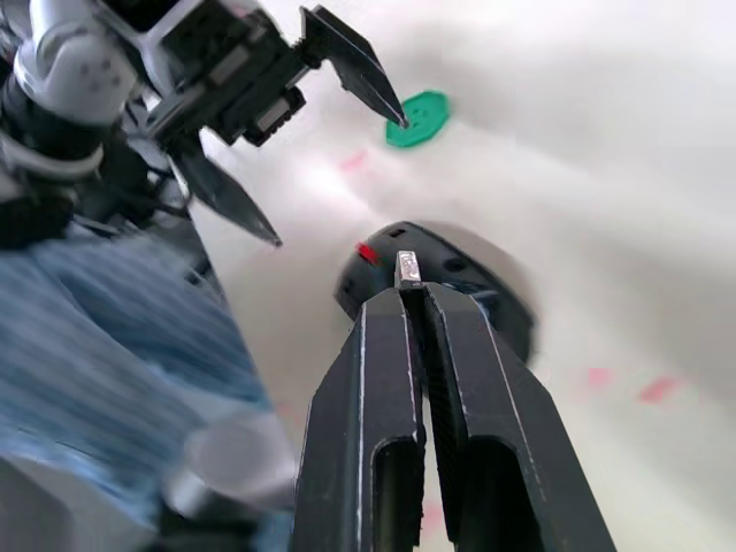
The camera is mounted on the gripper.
is the receiver at 407,268 closer than 21 centimetres to the camera
Write 1 for yes and 0 for no.

1

Give me the range from the camera to the spot at pixel 556,285. [cm] Spell it out.

Nineteen centimetres.

What's the distance to the spot at pixel 220,212 from the camera position, in cm? Spell it out.

Nineteen centimetres.

does the spot at pixel 53,109 sit further than 58 centimetres away from the lens
Write 1 for yes and 0 for no.

0

If I drew a straight line from the spot at pixel 197,380 to the receiver at 407,268, how long would it be, in cm? Spell it out.

Ninety-seven centimetres.

I'd like the distance from the camera to the spot at pixel 197,380. [cm] Spell it out.

Ninety-seven centimetres.

